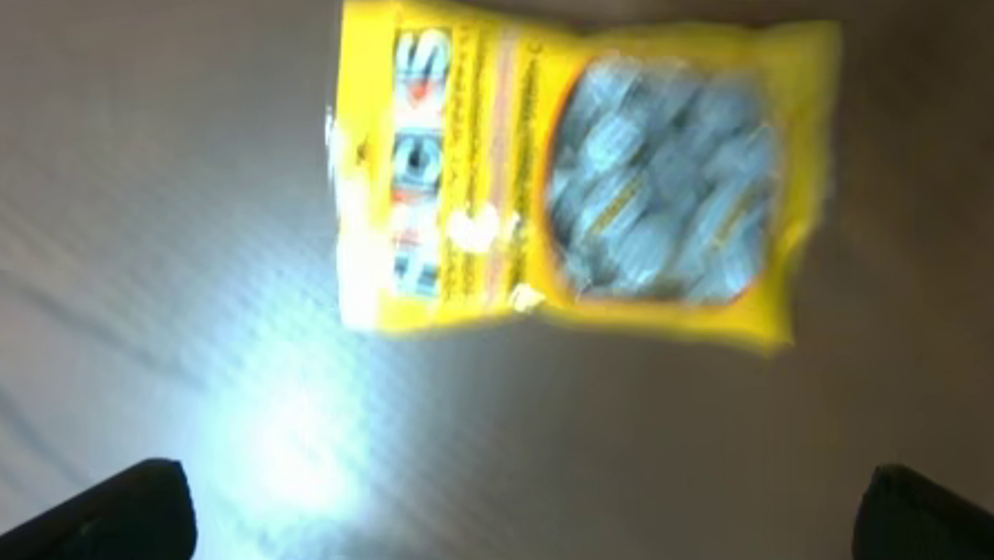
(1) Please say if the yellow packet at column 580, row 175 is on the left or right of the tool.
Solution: right
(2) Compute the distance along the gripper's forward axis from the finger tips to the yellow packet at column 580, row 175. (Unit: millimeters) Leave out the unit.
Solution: 153
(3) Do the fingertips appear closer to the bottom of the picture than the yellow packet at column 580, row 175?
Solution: yes
